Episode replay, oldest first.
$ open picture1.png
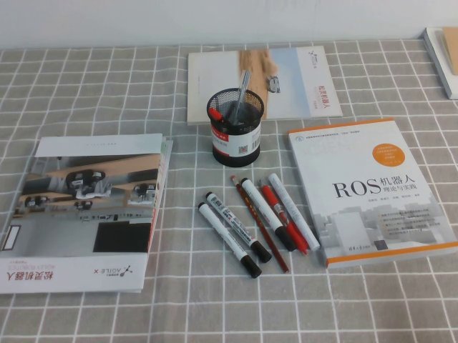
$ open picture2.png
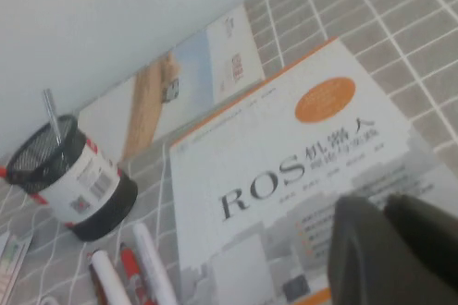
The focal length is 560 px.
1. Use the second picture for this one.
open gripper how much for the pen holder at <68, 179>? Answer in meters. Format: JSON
{"answer_m": 0.068}
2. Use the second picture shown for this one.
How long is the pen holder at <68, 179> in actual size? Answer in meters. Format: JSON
{"answer_m": 0.123}
